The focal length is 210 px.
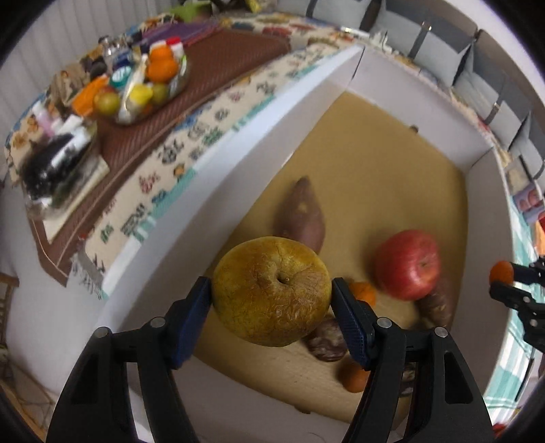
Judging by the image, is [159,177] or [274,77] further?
[274,77]

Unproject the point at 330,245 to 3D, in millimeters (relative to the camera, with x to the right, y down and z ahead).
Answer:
(60, 20, 201)

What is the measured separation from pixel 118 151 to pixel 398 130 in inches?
20.56

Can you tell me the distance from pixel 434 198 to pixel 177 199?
32.3 centimetres

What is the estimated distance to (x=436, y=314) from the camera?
0.496 ft

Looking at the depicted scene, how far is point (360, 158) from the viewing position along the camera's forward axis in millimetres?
246

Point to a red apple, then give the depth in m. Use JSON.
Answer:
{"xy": [407, 264], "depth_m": 0.145}

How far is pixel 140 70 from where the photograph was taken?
292 millimetres

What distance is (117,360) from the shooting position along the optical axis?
0.06 metres

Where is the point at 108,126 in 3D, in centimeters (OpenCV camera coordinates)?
(-37.2, -22.8, 33.9)

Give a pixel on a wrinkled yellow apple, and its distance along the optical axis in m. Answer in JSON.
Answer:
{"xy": [273, 296], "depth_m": 0.096}

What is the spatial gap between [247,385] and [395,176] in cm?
29.8

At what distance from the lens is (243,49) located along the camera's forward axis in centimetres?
49.3

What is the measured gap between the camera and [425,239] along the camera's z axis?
0.495ft

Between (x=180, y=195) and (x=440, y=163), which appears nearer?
(x=180, y=195)

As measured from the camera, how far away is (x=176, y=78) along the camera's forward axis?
337 millimetres

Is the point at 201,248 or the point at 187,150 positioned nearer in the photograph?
the point at 201,248

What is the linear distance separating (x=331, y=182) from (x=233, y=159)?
0.472ft

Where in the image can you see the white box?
(334, 85)

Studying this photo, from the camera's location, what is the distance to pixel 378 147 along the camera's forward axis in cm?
25.9
